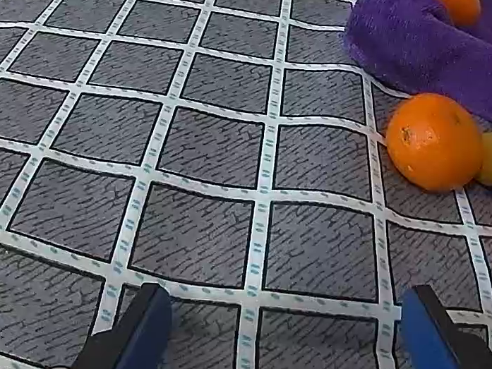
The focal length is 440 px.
1. When adding a border on one side to centre the big orange located at (433, 134), which side gets the border, right or left?
Right.
2. Which way should the gripper drift, right or left, to steer clear of the big orange located at (433, 134)?
Left.
